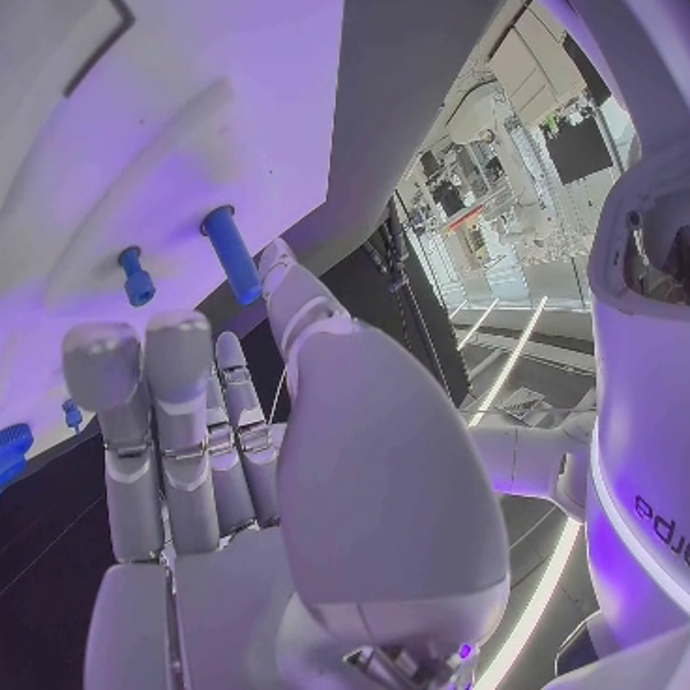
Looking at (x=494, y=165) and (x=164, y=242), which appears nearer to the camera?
(x=164, y=242)

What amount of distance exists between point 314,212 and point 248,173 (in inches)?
5.09

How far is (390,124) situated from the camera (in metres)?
0.179

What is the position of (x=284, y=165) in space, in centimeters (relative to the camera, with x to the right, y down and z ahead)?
(-3.4, -8.8, 13.7)

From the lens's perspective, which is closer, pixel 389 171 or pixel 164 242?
pixel 164 242

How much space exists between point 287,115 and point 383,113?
9.1cm

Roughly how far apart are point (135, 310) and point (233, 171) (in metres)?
0.100

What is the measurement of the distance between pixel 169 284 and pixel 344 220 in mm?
255

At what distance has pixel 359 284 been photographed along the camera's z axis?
0.677 metres

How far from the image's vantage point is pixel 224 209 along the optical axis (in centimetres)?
12.0

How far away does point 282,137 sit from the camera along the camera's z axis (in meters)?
0.114

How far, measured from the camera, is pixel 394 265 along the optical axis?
2.216 ft

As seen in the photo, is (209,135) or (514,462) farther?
(514,462)

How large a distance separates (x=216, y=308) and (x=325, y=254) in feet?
0.733

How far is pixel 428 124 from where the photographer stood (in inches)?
8.47

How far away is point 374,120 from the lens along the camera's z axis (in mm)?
161

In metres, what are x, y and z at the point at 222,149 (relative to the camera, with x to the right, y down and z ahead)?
(-0.050, -0.070, 0.090)

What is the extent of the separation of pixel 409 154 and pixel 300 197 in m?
0.156

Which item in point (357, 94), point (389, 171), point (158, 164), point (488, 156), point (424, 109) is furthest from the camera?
point (488, 156)

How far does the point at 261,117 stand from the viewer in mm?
92

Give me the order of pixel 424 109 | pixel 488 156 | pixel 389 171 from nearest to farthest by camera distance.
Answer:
pixel 424 109 < pixel 389 171 < pixel 488 156

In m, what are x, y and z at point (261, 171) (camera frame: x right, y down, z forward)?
(-0.044, -0.079, 0.125)

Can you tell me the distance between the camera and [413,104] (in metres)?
0.169
